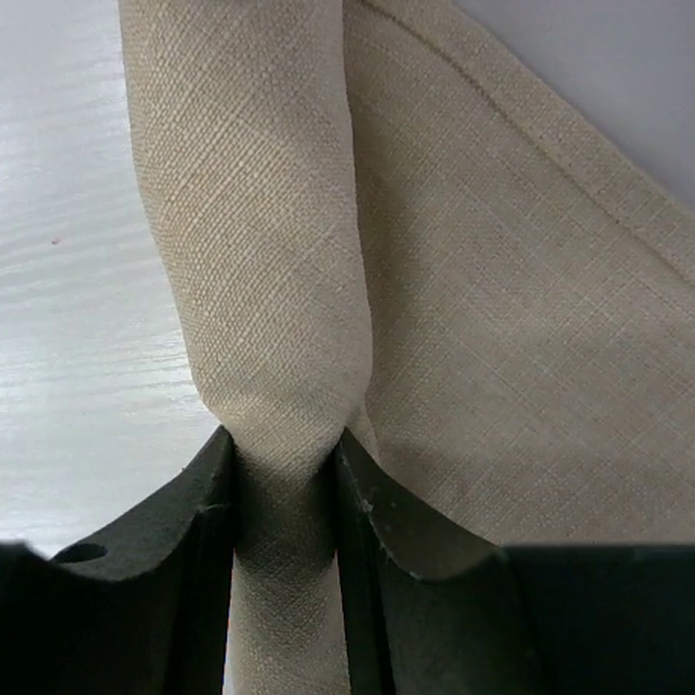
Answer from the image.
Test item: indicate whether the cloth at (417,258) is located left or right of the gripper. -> Right, as far as I can tell.
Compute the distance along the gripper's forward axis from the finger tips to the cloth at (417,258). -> That'd be 0.029m.
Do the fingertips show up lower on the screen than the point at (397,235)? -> Yes.
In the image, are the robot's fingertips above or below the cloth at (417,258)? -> The robot's fingertips appear below the cloth at (417,258) in the image.
